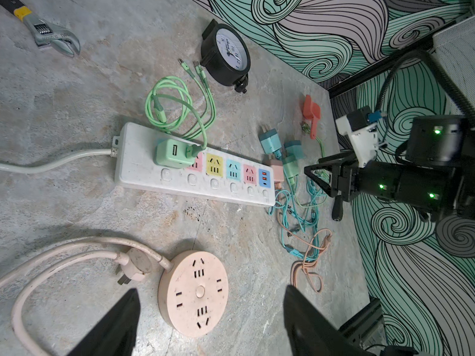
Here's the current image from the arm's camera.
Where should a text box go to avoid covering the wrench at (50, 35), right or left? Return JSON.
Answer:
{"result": "right"}
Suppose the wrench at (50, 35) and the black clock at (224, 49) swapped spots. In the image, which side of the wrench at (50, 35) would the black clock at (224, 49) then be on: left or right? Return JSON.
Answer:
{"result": "left"}
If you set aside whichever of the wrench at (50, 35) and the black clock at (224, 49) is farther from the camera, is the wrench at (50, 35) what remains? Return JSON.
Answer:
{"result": "yes"}
